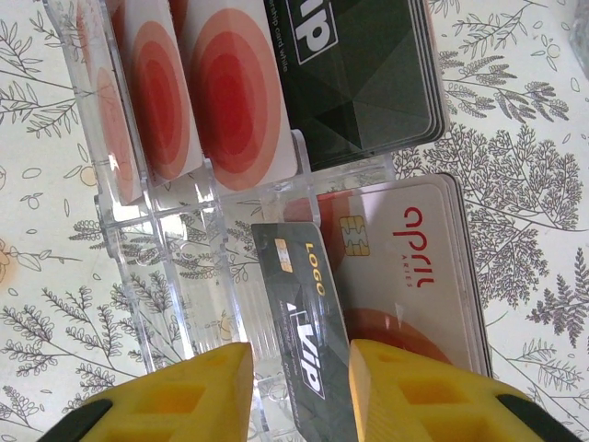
The distance separating the surface at (468,384) and the surface at (211,258) is roughly 13.9 cm.
From where the picture was taken, the surface at (211,258) is about 18.2 cm away.
distance from the surface at (66,73) to the surface at (118,250) is roughly 8.7 cm
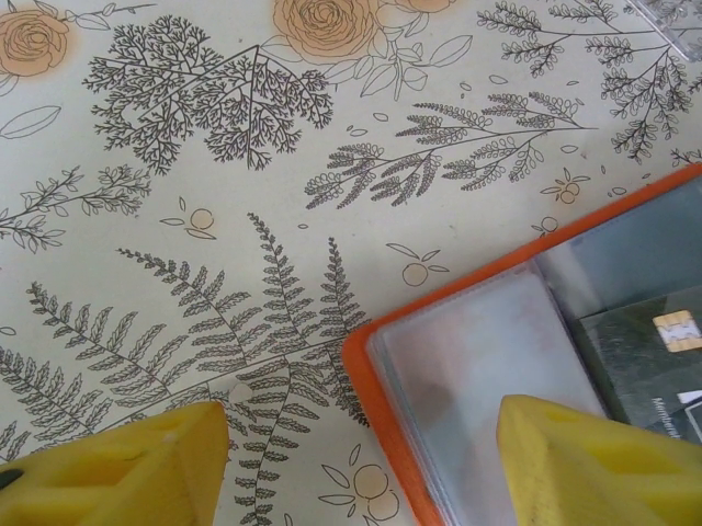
The distance separating the surface at (396,215) and the surface at (506,179) is roughly 4.3 cm.
From where the picture was taken, the surface at (301,136) is about 15.0 cm away.
distance from the surface at (237,301) to the surface at (621,238) is roughly 12.8 cm
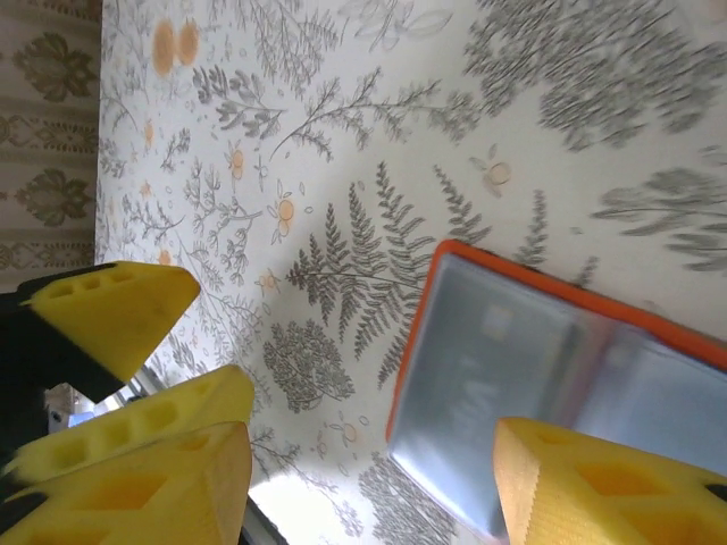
The distance separating the surface at (345,56) and the surface at (600,182) is roughly 12.9 cm.
From where the picture was taken, the surface at (549,102) is about 14.4 cm away.
distance from the surface at (549,102) to the surface at (483,221) is roughly 4.5 cm
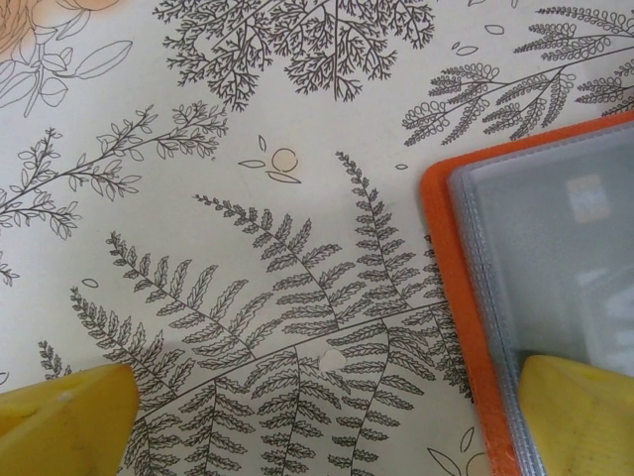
The distance separating the surface at (433,350) and the surface at (321,374) is roughly 3.1 cm.
From where the picture was taken, the surface at (564,114) is about 10.7 cm away.
distance from the surface at (586,400) to the surface at (226,259) is roughly 9.0 cm
